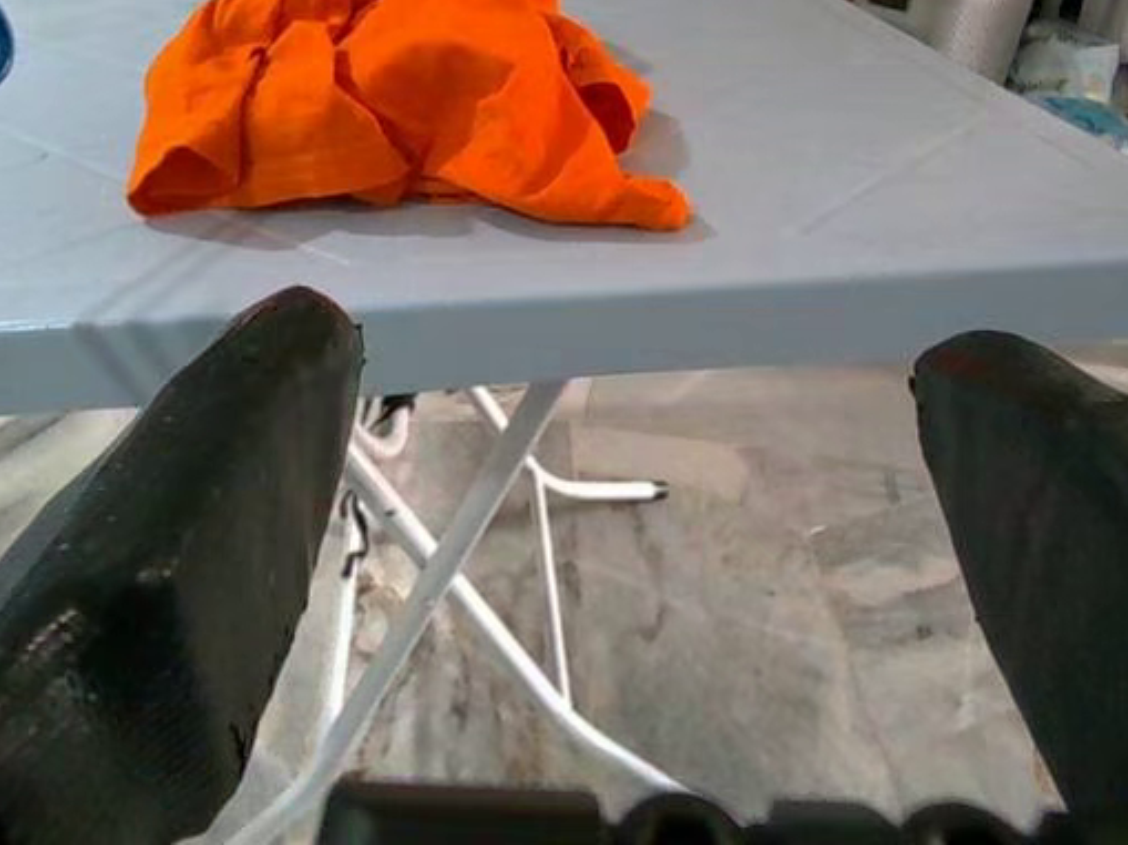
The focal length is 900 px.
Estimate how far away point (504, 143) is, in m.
0.391
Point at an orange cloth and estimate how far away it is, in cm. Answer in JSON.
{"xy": [380, 78], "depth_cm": 39.1}
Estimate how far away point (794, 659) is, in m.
1.061
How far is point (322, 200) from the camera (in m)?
0.417
